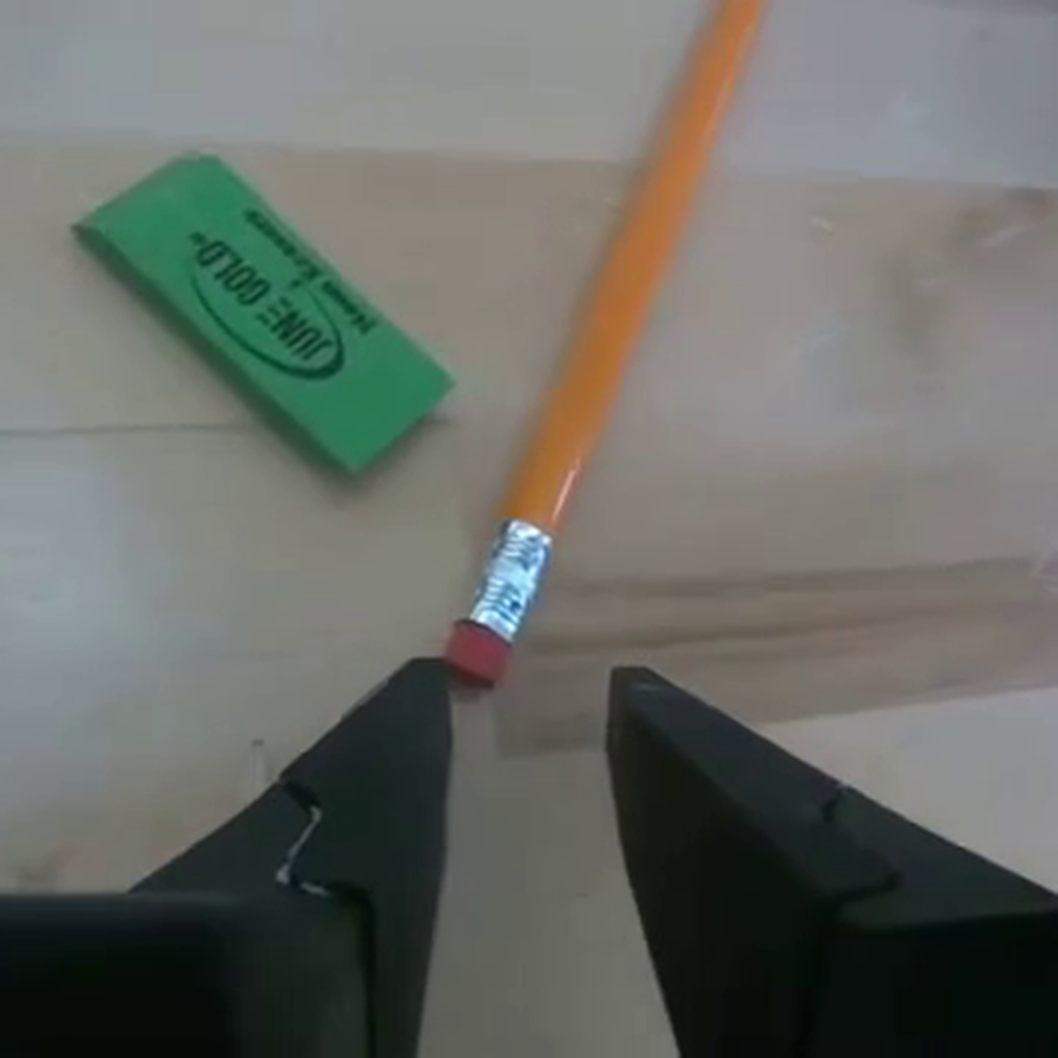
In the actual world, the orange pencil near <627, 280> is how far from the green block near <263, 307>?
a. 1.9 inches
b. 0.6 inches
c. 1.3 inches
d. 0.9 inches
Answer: a
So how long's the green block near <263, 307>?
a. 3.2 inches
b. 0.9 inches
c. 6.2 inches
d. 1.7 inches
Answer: d
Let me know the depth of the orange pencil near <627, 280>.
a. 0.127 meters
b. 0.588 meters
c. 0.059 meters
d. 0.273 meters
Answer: a
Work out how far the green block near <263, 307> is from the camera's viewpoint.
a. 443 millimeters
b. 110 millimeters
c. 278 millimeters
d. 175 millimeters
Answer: b
